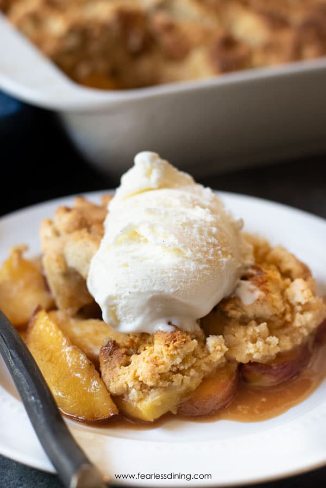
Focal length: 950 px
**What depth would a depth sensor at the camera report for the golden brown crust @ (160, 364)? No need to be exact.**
Roughly 33 cm from the viewpoint.

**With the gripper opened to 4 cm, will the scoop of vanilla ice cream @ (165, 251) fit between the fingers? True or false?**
False.

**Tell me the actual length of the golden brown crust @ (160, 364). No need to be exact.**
4 cm, roughly.

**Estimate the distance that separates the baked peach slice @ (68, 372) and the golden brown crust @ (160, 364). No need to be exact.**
4 cm

